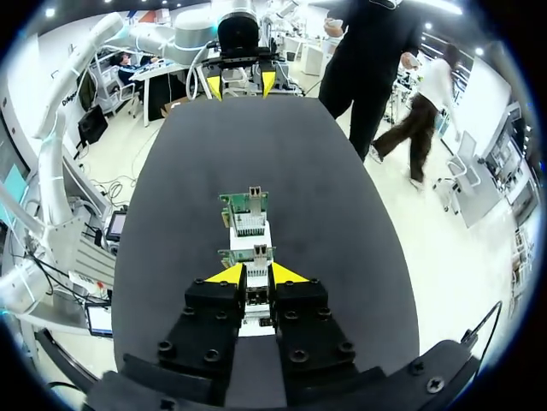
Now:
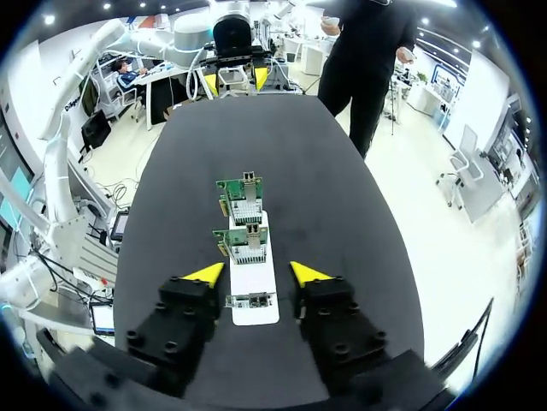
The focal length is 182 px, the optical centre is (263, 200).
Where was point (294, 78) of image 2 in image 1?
[293, 77]
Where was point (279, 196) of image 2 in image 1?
[279, 204]
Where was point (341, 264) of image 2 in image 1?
[339, 274]
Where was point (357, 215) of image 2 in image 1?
[357, 225]
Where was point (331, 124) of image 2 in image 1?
[332, 128]
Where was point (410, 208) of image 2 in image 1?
[407, 212]
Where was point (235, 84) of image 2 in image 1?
[234, 82]
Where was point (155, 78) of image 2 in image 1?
[153, 74]
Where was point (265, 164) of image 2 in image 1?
[266, 171]
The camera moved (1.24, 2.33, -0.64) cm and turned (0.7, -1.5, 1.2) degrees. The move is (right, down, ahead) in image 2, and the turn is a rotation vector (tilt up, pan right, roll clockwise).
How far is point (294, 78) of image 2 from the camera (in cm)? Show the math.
Same point in image 1: (293, 77)
Lens distortion: too large to triangulate
Estimated depth ≈ 295.6 cm
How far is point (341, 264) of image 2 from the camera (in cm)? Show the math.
Same point in image 1: (339, 274)
Lens distortion: too large to triangulate
Estimated depth ≈ 31.2 cm
